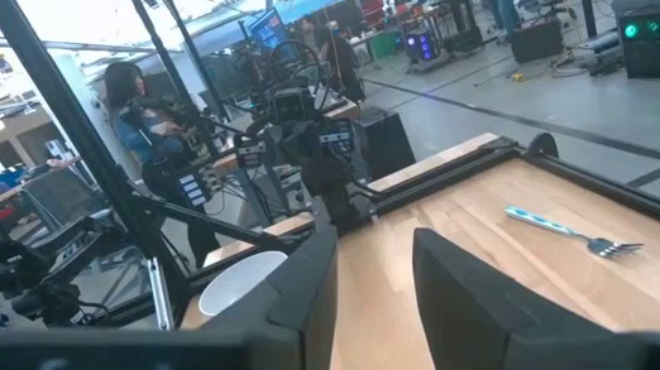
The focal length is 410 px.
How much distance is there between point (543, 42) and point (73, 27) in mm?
4514

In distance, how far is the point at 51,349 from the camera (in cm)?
3.4

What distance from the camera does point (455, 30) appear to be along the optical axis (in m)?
4.87

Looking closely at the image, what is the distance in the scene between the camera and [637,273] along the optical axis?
17.32 inches

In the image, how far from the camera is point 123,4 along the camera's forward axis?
12.983 feet

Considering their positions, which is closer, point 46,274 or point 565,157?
point 46,274

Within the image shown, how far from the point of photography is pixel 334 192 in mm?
789

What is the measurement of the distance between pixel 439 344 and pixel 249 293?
0.04 m

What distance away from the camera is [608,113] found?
2674 millimetres

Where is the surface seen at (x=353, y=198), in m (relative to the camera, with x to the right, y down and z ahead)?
(0.047, 0.028, 0.823)

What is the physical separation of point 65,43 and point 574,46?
477.3 cm

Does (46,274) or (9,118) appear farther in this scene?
(9,118)

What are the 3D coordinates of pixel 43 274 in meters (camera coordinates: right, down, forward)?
(-0.542, 0.170, 0.789)

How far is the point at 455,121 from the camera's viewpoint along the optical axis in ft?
11.90

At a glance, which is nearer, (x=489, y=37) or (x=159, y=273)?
(x=159, y=273)

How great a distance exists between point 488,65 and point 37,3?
4.53 meters

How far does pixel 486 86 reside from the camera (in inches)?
168.75

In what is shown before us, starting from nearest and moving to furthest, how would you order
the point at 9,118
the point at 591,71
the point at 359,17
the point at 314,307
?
the point at 314,307 < the point at 591,71 < the point at 9,118 < the point at 359,17

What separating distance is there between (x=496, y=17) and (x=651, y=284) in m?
4.67

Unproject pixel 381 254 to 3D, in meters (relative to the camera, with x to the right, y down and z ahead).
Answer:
(0.086, 0.116, 0.688)

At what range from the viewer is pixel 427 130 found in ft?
12.19

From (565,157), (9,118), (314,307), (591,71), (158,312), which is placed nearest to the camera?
(314,307)

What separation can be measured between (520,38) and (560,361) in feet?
15.85
